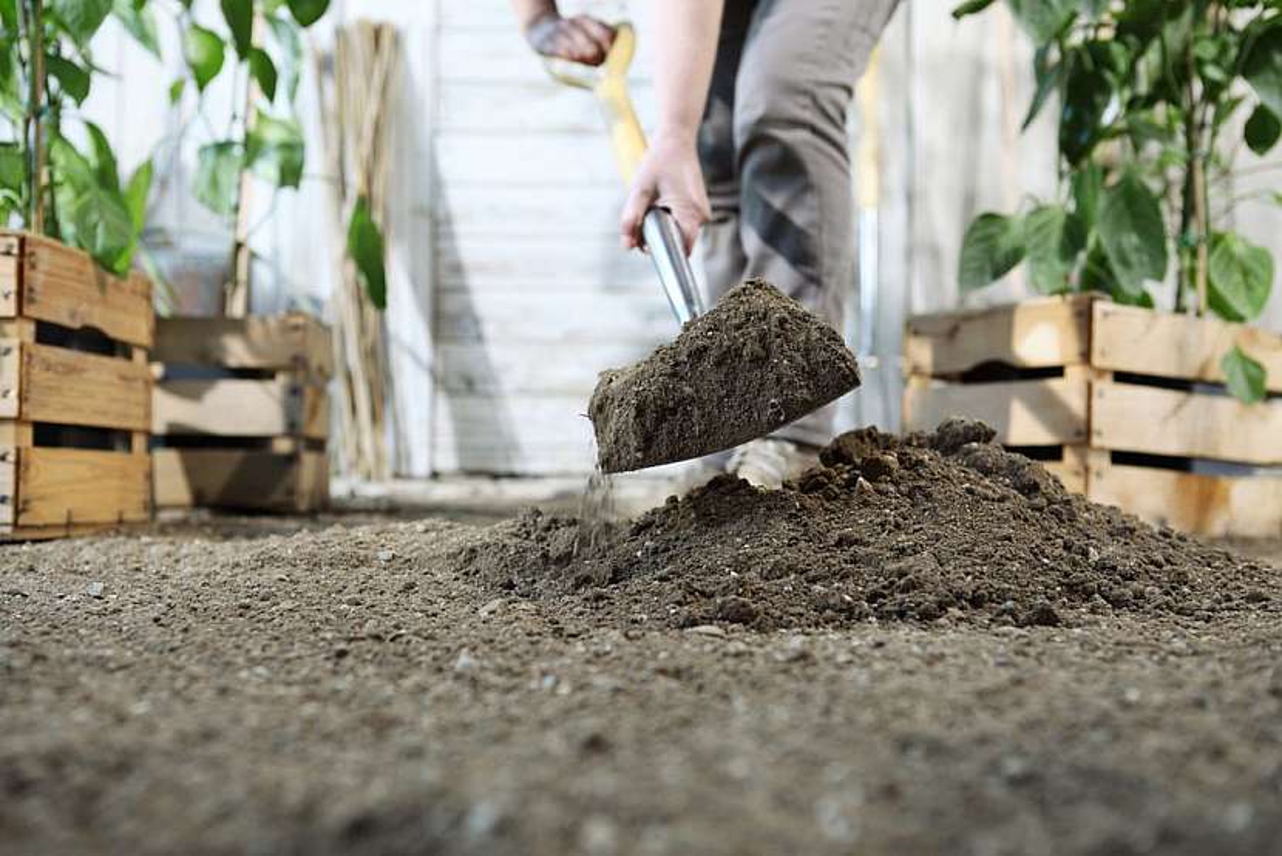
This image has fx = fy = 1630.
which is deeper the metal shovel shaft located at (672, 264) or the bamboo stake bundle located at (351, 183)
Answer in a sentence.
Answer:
Seen from the camera, of the metal shovel shaft located at (672, 264) and the bamboo stake bundle located at (351, 183) the further one is the bamboo stake bundle.
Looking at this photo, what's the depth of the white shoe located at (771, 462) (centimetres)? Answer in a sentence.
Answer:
In this image, the depth of the white shoe located at (771, 462) is roughly 242 cm.
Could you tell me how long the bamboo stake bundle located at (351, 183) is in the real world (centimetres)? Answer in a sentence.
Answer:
The longest measurement of the bamboo stake bundle located at (351, 183) is around 126 cm.
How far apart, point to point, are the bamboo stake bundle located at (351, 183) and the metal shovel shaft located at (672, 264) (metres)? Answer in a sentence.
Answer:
The 3D distance between the bamboo stake bundle located at (351, 183) and the metal shovel shaft located at (672, 264) comes to 2.46 m.
